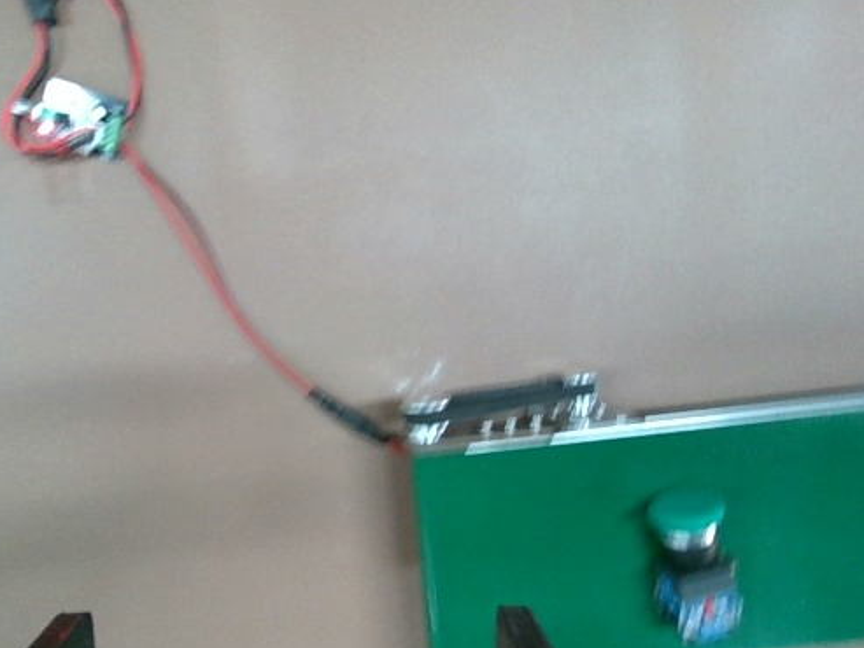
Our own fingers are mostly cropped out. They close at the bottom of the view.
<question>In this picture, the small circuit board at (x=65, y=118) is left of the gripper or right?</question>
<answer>left</answer>
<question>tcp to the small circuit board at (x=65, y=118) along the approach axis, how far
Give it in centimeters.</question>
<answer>25.5 cm</answer>
